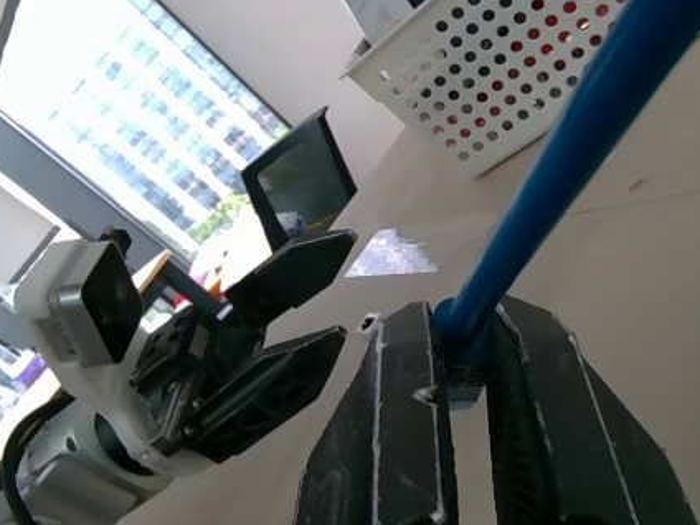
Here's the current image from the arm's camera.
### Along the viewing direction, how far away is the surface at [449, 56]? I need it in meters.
roughly 0.490 meters

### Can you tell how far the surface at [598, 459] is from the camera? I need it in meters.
roughly 0.062 meters

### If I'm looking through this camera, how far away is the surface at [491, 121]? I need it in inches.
roughly 20.3 inches

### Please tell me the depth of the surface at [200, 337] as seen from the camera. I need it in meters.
roughly 0.303 meters

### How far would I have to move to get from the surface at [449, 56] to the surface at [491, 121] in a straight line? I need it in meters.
roughly 0.063 meters

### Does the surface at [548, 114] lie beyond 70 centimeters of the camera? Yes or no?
no

